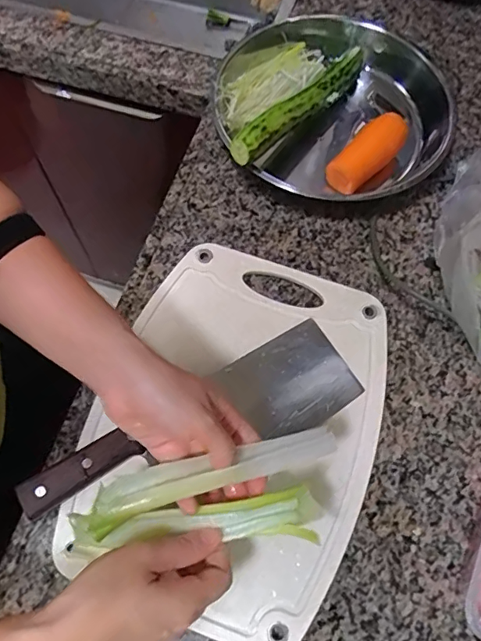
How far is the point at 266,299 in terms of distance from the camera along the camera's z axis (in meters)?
0.523

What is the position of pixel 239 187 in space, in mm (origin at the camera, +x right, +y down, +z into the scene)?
(-1, -158, 585)

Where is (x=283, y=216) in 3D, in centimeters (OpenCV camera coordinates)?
(4.9, -12.0, 57.0)

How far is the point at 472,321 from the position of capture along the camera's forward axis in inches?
18.58

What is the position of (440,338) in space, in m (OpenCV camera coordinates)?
(0.208, 0.018, 0.514)

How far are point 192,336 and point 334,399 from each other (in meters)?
0.154

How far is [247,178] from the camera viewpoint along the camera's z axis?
591mm

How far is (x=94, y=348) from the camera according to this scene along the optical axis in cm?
34.9

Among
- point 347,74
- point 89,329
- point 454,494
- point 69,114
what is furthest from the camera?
point 69,114

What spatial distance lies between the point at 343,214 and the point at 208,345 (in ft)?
0.734

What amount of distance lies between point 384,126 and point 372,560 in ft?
1.489

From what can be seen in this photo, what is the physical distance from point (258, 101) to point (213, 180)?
12.2 centimetres

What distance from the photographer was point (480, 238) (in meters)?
0.417

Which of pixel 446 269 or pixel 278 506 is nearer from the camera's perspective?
pixel 278 506

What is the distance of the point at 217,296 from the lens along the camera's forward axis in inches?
20.55

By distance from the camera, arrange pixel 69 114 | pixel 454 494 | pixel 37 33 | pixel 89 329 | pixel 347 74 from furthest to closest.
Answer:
pixel 69 114, pixel 37 33, pixel 347 74, pixel 454 494, pixel 89 329

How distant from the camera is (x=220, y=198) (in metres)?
0.580

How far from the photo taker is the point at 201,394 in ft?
1.160

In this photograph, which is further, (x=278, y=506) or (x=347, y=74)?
(x=347, y=74)

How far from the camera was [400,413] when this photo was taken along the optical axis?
0.484 meters

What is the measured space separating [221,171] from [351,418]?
0.326 metres

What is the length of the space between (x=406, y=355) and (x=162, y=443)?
10.57 inches

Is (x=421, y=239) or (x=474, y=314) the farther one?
(x=421, y=239)
